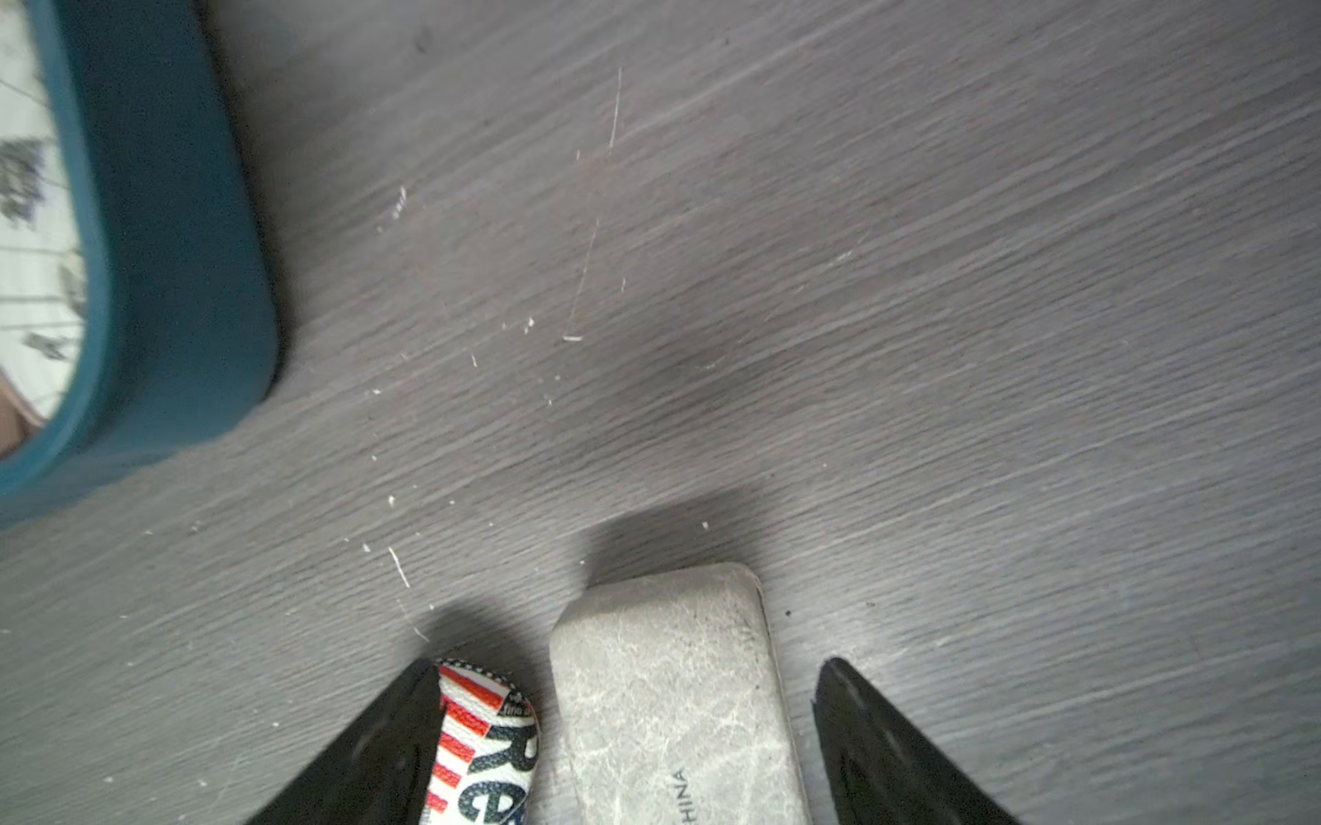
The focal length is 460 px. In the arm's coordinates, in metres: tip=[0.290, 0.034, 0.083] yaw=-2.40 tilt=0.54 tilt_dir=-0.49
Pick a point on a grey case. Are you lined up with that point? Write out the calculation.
Grey case: at (673, 716)
Spot straight below the gripper: (666, 609)
Gap right in the image ≈ 0.001 m
Gap up in the image ≈ -0.028 m
Image right, in the arm's axes = (cos(yaw), sin(yaw)) = (cos(-2.40), sin(-2.40)) = (-0.737, -0.675)
Image up, in the arm's axes = (-sin(yaw), cos(yaw)) = (0.675, -0.737)
Move = gap right · image right + gap up · image up = 0.001 · (-0.737, -0.675) + (-0.028) · (0.675, -0.737) = (-0.020, 0.020) m
Target = tip + move = (0.290, 0.034) + (-0.020, 0.020) = (0.270, 0.054) m
Length of the move = √((-0.020)² + 0.020²) = 0.028 m
Lined up (within 0.02 m)? 0.028 ≥ 0.02, so no
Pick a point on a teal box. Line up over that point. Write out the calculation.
Teal box: at (179, 284)
Spot straight below the gripper: (666, 609)
Gap right in the image ≈ -0.147 m
Gap up in the image ≈ 0.090 m
Image right, in the arm's axes = (cos(yaw), sin(yaw)) = (cos(-2.40), sin(-2.40)) = (-0.737, -0.675)
Image up, in the arm's axes = (-sin(yaw), cos(yaw)) = (0.675, -0.737)
Move = gap right · image right + gap up · image up = -0.147 · (-0.737, -0.675) + 0.090 · (0.675, -0.737) = (0.169, 0.033) m
Target = tip + move = (0.290, 0.034) + (0.169, 0.033) = (0.459, 0.067) m
Length of the move = √(0.169² + 0.033²) = 0.172 m
Lined up before the move (within 0.02 m)? 0.172 ≥ 0.02, so no
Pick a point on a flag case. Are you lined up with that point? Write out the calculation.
Flag case: at (486, 735)
Spot straight below the gripper: (666, 609)
Gap right in the image ≈ -0.061 m
Gap up in the image ≈ -0.044 m
Image right, in the arm's axes = (cos(yaw), sin(yaw)) = (cos(-2.40), sin(-2.40)) = (-0.737, -0.675)
Image up, in the arm's axes = (-sin(yaw), cos(yaw)) = (0.675, -0.737)
Move = gap right · image right + gap up · image up = -0.061 · (-0.737, -0.675) + (-0.044) · (0.675, -0.737) = (0.015, 0.074) m
Target = tip + move = (0.290, 0.034) + (0.015, 0.074) = (0.305, 0.108) m
Length of the move = √(0.015² + 0.074²) = 0.076 m
Lined up (within 0.02 m)? 0.076 ≥ 0.02, so no
